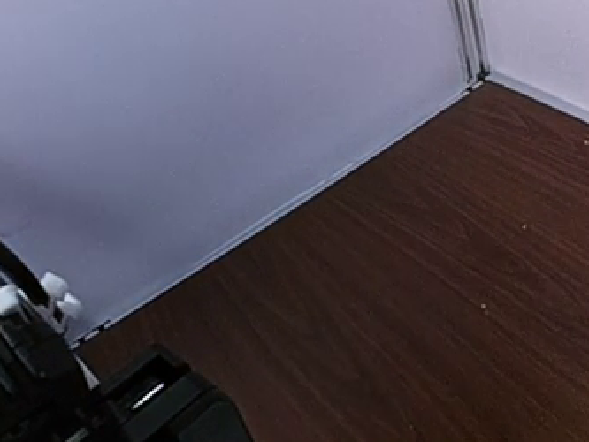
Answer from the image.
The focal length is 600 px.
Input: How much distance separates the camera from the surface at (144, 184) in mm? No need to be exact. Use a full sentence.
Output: From where the picture was taken, the surface at (144, 184) is about 677 millimeters away.
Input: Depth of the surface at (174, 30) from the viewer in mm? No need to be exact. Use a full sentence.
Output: The depth at the surface at (174, 30) is 616 millimeters.
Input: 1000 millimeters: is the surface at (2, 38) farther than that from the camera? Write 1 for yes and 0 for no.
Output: 0
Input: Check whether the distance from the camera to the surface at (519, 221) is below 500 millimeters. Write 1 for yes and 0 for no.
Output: 0
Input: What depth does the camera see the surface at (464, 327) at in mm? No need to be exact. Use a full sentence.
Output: The surface at (464, 327) is at a depth of 541 millimeters.
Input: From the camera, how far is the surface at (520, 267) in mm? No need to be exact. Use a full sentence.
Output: In this image, the depth of the surface at (520, 267) is roughly 569 millimeters.
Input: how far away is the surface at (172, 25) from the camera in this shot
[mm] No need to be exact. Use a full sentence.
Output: The photo places the surface at (172, 25) at a depth of 612 millimeters.
